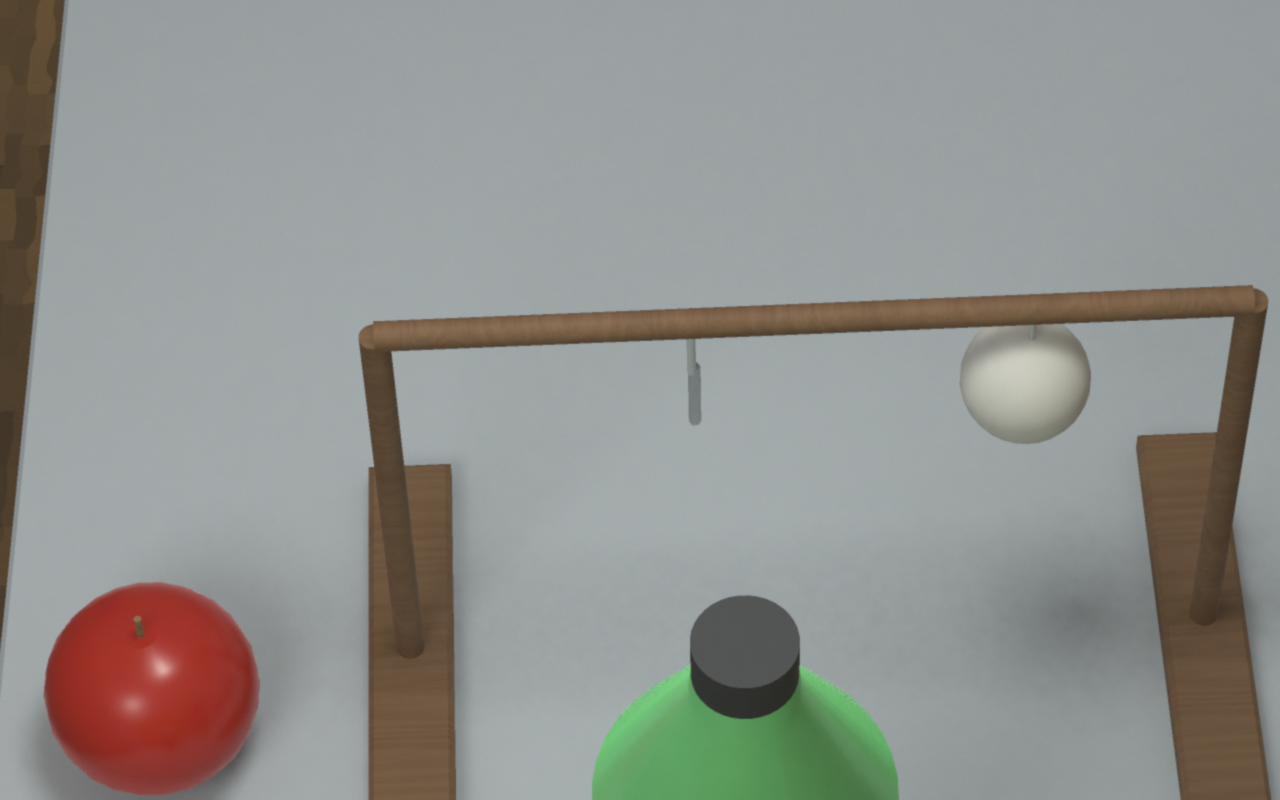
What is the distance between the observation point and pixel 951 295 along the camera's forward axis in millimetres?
1626

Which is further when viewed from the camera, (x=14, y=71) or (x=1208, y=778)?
(x=14, y=71)

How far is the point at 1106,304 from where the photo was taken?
54.02 inches

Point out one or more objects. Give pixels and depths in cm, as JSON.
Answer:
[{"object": "ball", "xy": [1025, 381], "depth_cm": 138.5}]

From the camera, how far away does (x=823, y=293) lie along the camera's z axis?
1.628 m

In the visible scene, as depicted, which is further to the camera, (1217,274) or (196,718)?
(1217,274)

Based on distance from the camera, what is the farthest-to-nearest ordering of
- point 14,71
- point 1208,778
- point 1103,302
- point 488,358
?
point 14,71 → point 488,358 → point 1208,778 → point 1103,302

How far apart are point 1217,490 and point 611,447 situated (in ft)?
0.804

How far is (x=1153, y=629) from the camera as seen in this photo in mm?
1537

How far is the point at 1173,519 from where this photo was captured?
1.550 m

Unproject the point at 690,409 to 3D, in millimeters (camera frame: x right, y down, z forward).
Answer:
(17, 3, 1415)

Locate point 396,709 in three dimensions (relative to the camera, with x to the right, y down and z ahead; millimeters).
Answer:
(-85, 109, 1509)

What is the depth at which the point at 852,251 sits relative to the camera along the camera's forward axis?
1.640m

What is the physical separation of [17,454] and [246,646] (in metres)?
0.935

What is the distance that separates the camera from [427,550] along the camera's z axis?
1.549m

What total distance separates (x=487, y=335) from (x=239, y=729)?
19.2 cm

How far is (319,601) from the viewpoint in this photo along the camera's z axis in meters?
1.551

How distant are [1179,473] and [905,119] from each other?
0.201m
